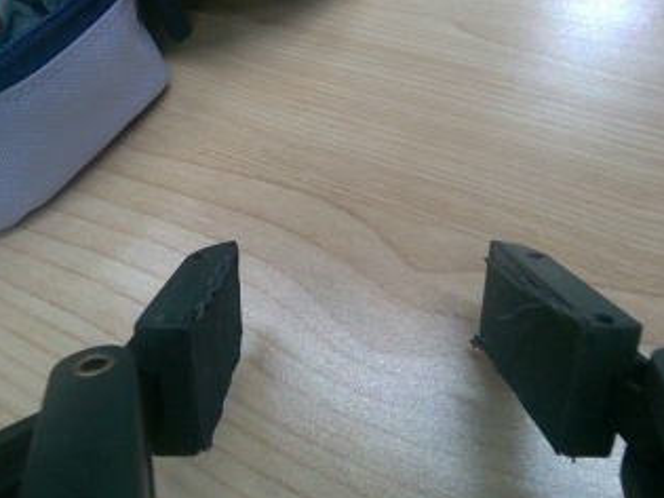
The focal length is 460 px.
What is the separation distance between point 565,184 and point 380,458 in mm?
93

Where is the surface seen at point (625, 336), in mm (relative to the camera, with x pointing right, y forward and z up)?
(40, 63, -12)

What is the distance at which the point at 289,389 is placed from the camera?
0.108m

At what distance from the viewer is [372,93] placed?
0.527 feet

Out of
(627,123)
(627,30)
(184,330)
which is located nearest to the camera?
(184,330)

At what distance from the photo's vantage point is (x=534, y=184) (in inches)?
5.31

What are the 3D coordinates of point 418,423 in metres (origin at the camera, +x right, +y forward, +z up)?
(0.019, 0.102, -0.039)

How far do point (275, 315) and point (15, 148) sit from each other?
8.6 cm

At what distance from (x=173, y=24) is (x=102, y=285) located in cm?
10.6

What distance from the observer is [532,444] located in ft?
0.322

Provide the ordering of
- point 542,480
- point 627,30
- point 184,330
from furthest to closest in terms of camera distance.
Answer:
point 627,30, point 542,480, point 184,330

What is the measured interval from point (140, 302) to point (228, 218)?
34 millimetres

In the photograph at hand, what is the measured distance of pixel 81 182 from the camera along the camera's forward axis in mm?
147

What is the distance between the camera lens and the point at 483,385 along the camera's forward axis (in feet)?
0.346

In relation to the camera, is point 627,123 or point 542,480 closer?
point 542,480

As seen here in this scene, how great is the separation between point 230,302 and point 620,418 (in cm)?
6.6

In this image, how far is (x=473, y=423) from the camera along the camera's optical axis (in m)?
0.101

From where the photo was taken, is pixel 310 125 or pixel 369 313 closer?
pixel 369 313

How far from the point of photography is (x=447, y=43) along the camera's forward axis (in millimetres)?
173

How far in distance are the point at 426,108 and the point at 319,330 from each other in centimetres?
8.6

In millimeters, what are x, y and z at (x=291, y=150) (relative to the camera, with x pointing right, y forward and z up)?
(-13, 148, 32)

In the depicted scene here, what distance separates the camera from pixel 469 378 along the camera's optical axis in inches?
4.18
